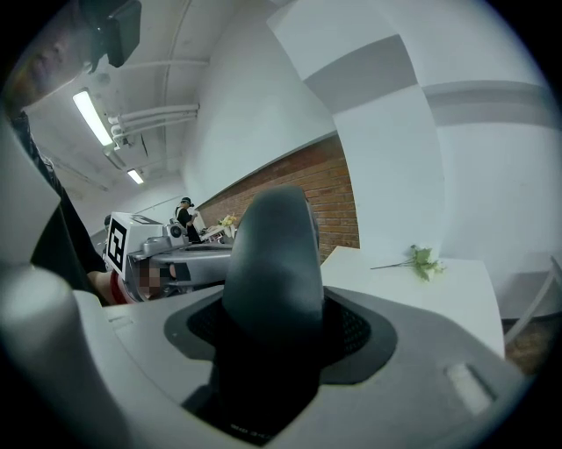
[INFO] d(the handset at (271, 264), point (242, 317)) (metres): 0.034
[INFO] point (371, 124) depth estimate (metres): 0.403
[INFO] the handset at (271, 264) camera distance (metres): 0.073
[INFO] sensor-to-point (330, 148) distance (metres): 0.744
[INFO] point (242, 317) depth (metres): 0.062
